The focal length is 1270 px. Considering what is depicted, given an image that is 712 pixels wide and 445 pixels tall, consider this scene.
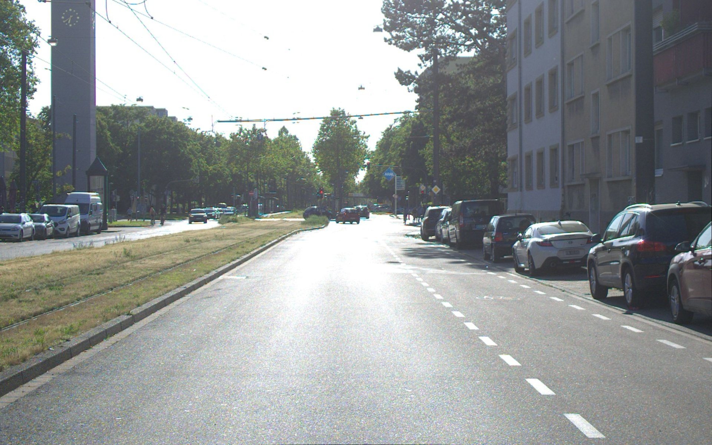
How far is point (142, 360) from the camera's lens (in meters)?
13.8

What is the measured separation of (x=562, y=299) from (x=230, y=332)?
9123mm

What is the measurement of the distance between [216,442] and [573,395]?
3772 millimetres

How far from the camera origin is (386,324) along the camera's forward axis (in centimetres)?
1832

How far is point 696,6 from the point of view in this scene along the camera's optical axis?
31151mm

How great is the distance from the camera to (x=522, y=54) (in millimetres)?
65644

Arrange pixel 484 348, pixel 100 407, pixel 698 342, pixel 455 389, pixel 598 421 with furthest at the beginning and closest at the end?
pixel 698 342, pixel 484 348, pixel 455 389, pixel 100 407, pixel 598 421

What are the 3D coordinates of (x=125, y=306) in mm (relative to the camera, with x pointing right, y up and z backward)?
(-3459, -1335, -19260)

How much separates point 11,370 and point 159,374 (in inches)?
60.2

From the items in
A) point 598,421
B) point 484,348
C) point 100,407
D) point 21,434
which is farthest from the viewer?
point 484,348

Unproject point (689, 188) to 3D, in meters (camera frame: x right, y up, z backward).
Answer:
(8.67, 0.75, -32.86)

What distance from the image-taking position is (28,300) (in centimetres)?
1987

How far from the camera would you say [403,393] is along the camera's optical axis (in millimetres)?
11333

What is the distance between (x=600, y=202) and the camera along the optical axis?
148 ft

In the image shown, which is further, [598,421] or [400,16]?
[400,16]

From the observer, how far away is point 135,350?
48.6 ft

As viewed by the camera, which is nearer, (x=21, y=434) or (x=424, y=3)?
(x=21, y=434)

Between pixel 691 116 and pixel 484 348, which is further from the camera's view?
pixel 691 116

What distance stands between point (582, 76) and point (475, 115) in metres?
28.4

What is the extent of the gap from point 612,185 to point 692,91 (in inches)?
427

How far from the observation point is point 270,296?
2390cm

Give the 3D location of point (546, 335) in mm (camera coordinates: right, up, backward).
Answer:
(2604, -1569, -17124)

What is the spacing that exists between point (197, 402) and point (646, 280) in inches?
434
